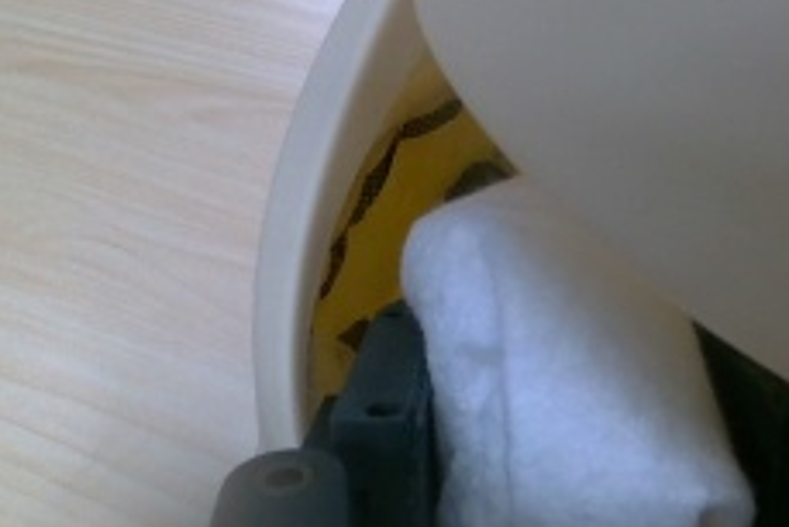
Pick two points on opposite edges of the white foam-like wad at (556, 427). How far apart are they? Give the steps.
Actual size ≈ 3.1 cm
Edges: (438, 445), (714, 405)
Size in the image = √((714 − 438)² + (445 − 405)²) = 279 px
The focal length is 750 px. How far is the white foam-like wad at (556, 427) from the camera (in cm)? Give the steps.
Depth = focal length × actual size ÷ size in the image = 750 × 3.1 ÷ 279 = 8.3 cm
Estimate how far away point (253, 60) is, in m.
0.30
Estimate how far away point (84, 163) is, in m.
0.28
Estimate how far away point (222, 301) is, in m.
0.25
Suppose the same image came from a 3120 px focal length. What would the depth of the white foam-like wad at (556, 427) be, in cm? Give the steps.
Depth = focal length × actual size ÷ size in the image = 3120 × 3.1 ÷ 279 = 34.7 cm
